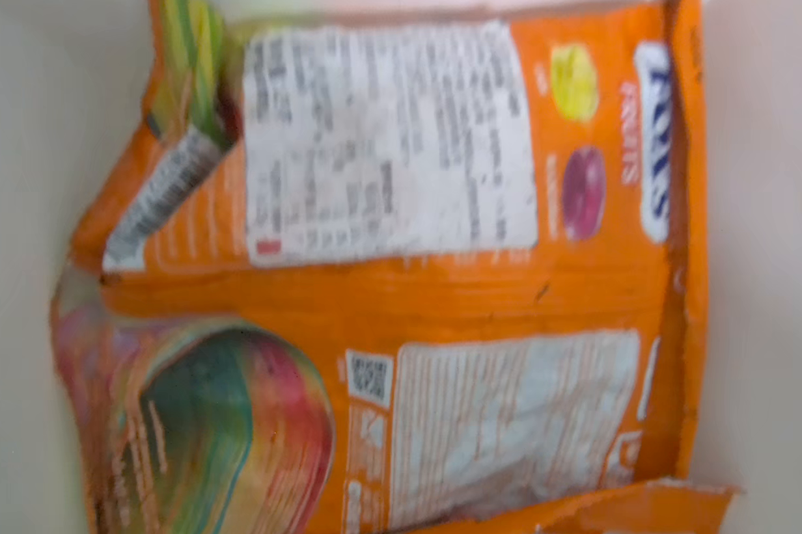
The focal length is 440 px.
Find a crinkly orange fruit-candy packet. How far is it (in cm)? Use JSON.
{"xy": [381, 299], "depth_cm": 9.3}
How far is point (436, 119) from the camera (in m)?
0.088
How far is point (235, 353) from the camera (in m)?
0.099
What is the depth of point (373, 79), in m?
0.087
